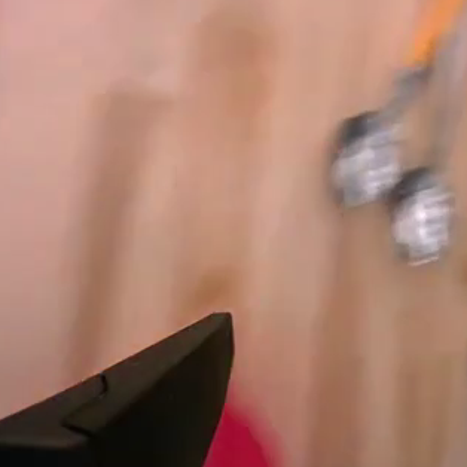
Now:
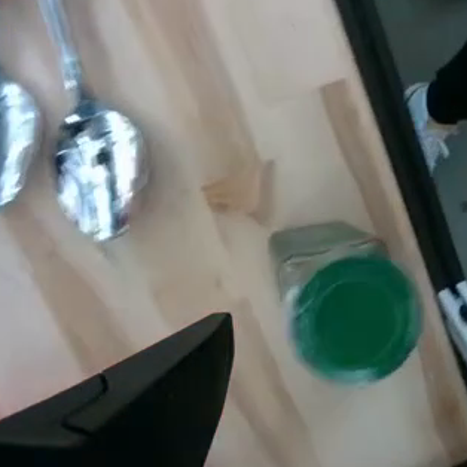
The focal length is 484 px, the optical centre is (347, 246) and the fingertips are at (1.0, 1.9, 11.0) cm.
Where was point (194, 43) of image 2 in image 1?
out of view
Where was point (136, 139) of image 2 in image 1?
[451, 206]
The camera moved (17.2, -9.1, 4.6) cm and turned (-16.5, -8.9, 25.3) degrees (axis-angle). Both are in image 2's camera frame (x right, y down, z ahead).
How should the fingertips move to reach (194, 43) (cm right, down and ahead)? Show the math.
In image 1: out of view, so can't triangulate
Depth ≈ 23.1 cm
Right of the camera = (x − centre x) × depth ÷ focal length = (194 − 347) × 23.1 ÷ 484 = -7.3 cm
Down from the camera = (y − centre y) × depth ÷ focal length = (43 − 246) × 23.1 ÷ 484 = -9.7 cm
From the fingertips = (right, down, depth) − fingertips = (-7.3, -9.7, 23.1) − (1.0, 1.9, 11.0) = (-8.3, -11.6, 12.1) cm
Between the fingers? no
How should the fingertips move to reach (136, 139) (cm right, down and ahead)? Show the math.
In image 1: (451, 206)
Lens distortion: small
Corrected for the turn = (451, 206) rotated by (16.5, 8.9, -25.3) degrees = (479, -8)
Shift in x = 479 − 136 = 343 px
Pixels from centre = 479 − 347 = 132 px
Depth = (focal length × move right − pixels from centre × move ahead) ÷ shift = (484 × 17.2 − 132 × 4.6) ÷ 343 = (8324.8 − 607.2) ÷ 343 = 7717.6 ÷ 343 = 22.5 cm
Right of the camera ≈ -9.9 cm
Down from the camera ≈ -5.1 cm
From the fingertips = (right, down, depth) − fingertips = (-9.9, -5.1, 22.5) − (1.0, 1.9, 11.0) = (-10.9, -7.0, 11.5) cm
Between the fingers? no
